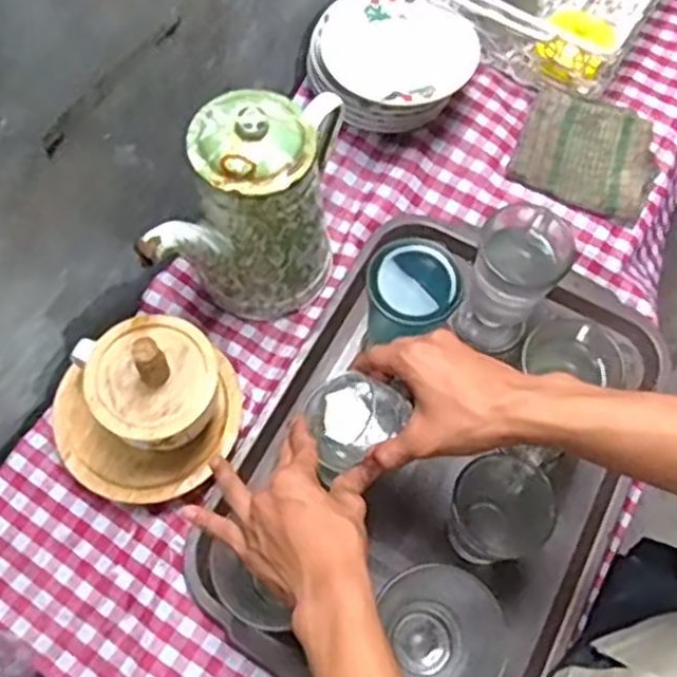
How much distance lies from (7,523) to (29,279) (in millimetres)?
210

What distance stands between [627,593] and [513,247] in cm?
31.4

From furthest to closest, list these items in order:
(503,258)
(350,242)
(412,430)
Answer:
(350,242)
(503,258)
(412,430)

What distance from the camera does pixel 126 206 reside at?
665 millimetres

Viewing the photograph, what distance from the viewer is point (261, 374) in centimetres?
70.9

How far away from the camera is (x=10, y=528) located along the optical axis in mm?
648

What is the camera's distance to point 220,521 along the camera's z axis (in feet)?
1.793

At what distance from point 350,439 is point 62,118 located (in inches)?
11.70

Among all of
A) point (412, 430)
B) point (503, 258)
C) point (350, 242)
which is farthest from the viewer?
point (350, 242)

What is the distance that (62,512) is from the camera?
2.146ft

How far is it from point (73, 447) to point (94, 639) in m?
0.151

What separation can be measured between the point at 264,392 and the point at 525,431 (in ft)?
0.947

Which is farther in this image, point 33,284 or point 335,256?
point 335,256

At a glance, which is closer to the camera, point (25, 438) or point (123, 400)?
point (123, 400)

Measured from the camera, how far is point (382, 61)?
0.730m

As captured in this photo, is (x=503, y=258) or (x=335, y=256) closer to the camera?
(x=503, y=258)

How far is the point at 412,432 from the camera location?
1.665 feet

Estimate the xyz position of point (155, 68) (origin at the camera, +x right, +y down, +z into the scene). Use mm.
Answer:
(-139, -206, 588)

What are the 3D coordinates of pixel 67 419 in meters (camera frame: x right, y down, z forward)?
(-0.227, 0.067, 0.649)

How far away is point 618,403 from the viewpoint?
0.445 m

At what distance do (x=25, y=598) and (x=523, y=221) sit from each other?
50.8 cm

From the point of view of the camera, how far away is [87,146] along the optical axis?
565 mm

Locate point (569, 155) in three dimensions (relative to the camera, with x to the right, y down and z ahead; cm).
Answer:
(22.5, -17.8, 75.8)
